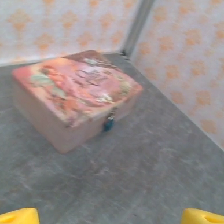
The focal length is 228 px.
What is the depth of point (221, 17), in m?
0.611
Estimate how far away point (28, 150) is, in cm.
43.6
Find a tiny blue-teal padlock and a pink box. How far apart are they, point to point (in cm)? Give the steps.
Tiny blue-teal padlock: at (108, 124), depth ≈ 50.2 cm
Pink box: at (76, 88), depth ≈ 46.6 cm
Gap in the image plane ≈ 9.8 cm
Depth gap = 50.2 - 46.6 = 3.6 cm
Distance = √(gap in the image plane² + depth gap²) = √(9.8² + 3.6²) = 10.4 cm
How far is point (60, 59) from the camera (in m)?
0.517
